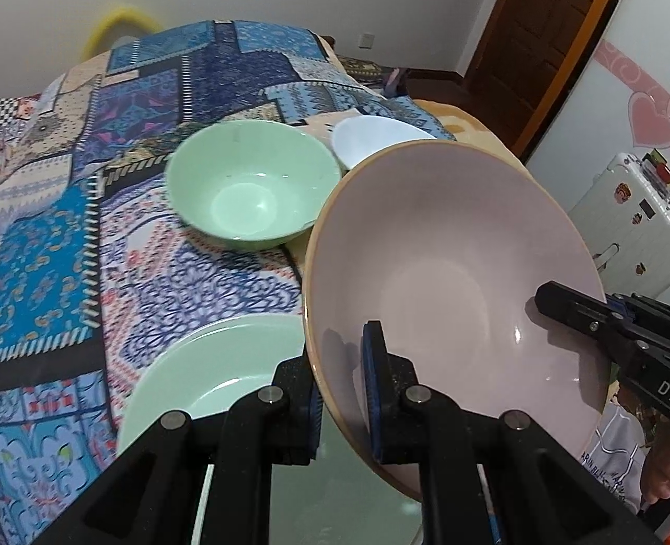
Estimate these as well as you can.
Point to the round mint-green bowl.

(255, 191)

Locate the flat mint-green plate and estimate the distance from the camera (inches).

(221, 379), 7.4 in

